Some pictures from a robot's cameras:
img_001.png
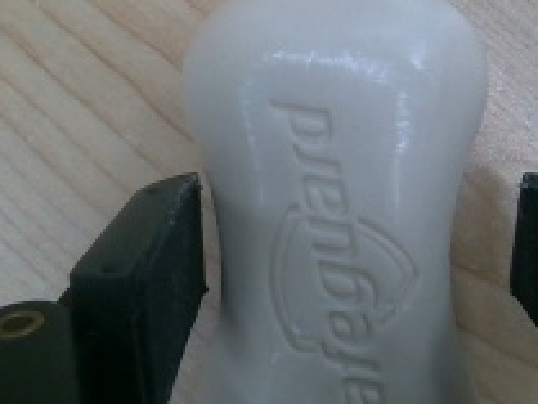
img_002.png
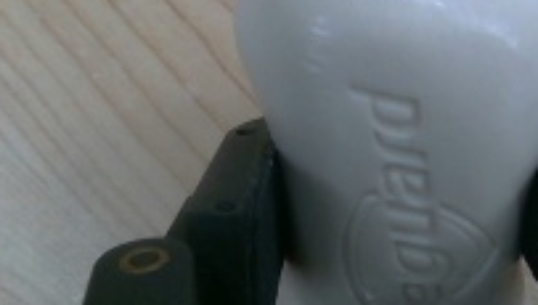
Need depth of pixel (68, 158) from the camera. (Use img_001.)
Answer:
about 120 millimeters
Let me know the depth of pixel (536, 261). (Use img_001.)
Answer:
about 84 millimeters
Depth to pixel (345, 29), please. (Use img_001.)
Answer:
about 71 millimeters
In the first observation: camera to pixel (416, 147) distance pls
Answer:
about 72 millimeters
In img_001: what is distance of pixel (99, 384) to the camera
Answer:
about 69 millimeters
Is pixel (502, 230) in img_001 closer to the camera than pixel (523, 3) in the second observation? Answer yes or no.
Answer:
no
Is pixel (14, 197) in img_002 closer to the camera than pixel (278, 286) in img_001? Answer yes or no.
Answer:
no
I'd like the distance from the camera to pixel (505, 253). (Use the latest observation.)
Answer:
about 84 millimeters
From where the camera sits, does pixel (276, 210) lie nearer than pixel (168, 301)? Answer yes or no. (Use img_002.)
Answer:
no
